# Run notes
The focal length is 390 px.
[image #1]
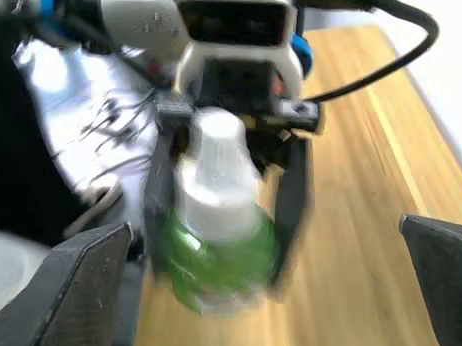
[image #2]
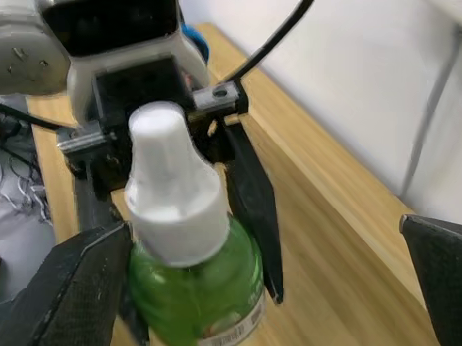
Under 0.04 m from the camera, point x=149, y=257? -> No.
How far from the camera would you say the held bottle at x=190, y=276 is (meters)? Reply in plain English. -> From the viewpoint of this photo, the held bottle at x=190, y=276 is 0.11 m away.
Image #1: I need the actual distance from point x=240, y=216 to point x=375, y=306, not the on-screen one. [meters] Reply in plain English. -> The segment joining point x=240, y=216 and point x=375, y=306 has a length of 0.20 m.
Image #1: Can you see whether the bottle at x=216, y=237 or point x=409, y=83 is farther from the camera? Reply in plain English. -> Between point x=409, y=83 and the bottle at x=216, y=237, the one that lies farther from the camera is point x=409, y=83.
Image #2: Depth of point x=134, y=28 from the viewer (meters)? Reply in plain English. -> From the lens, point x=134, y=28 is about 0.14 m away.
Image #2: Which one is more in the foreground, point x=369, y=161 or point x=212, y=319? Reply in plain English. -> Checking point x=369, y=161 against point x=212, y=319, the one with less depth is point x=212, y=319.
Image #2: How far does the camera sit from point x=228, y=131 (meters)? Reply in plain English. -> Measured from the camera, point x=228, y=131 is 0.16 m away.
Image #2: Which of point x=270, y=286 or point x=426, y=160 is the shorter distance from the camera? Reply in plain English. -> Of point x=426, y=160 and point x=270, y=286, the one nearer the lens is point x=270, y=286.
